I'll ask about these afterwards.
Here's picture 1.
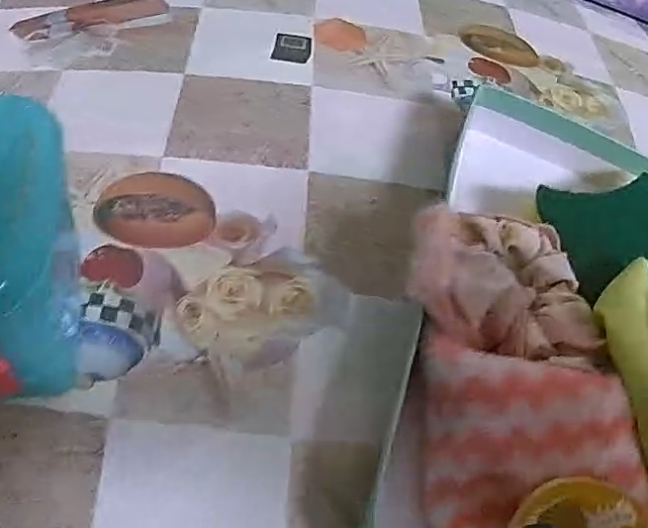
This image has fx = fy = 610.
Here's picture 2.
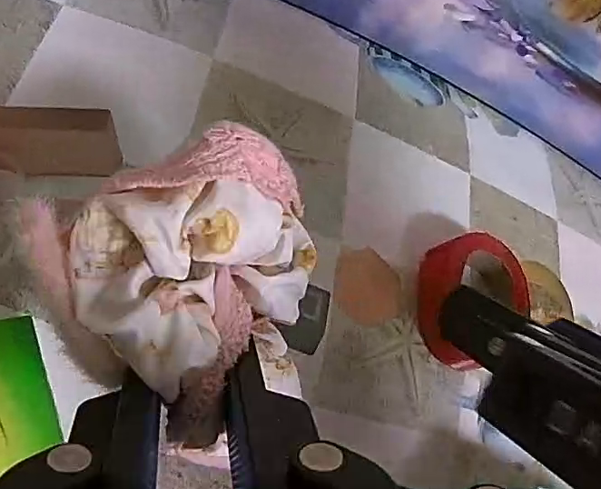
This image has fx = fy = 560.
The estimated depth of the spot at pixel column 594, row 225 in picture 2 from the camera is 30.2 cm.
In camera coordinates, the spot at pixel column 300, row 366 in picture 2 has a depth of 18.6 cm.
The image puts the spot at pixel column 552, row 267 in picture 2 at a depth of 26.7 cm.
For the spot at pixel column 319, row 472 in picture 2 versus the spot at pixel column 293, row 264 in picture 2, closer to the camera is the spot at pixel column 319, row 472 in picture 2.
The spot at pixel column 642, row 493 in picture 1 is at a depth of 18.0 cm.
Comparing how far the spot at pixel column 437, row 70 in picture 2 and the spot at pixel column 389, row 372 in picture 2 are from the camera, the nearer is the spot at pixel column 389, row 372 in picture 2.
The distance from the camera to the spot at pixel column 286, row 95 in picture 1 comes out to 30.2 cm.
